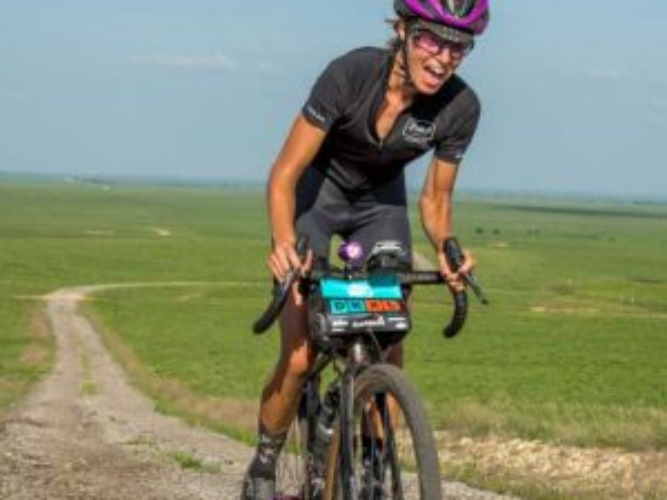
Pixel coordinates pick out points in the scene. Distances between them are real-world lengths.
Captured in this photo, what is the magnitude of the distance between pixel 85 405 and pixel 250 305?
4812cm

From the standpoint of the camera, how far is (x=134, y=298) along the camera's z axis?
71.7m

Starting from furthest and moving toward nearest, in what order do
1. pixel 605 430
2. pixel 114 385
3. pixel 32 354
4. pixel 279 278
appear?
pixel 32 354 → pixel 114 385 → pixel 605 430 → pixel 279 278

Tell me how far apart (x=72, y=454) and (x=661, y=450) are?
414 inches

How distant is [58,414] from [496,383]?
21.5 meters

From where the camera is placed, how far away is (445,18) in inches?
196

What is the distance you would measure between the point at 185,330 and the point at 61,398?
30.2m

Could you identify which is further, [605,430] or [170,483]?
[605,430]

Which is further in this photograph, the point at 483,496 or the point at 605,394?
the point at 605,394

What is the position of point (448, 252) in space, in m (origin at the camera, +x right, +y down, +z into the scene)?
(0.57, 0.01, 5.31)

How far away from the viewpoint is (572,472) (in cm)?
1840

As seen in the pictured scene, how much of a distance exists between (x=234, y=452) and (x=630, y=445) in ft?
24.6

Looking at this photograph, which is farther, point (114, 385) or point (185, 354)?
point (185, 354)

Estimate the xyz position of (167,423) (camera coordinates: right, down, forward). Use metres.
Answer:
(-3.40, 3.58, 22.50)

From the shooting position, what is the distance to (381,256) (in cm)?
533

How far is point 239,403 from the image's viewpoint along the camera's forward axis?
29226 mm

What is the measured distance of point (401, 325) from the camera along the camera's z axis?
500 centimetres

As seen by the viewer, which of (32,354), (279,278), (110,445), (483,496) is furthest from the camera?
(32,354)

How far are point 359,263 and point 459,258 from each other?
1.62ft

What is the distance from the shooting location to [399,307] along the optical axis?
16.5ft

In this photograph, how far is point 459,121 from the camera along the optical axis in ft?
18.1

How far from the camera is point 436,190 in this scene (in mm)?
5739

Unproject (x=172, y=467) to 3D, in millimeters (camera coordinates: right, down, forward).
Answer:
(-1822, 2475, 12385)
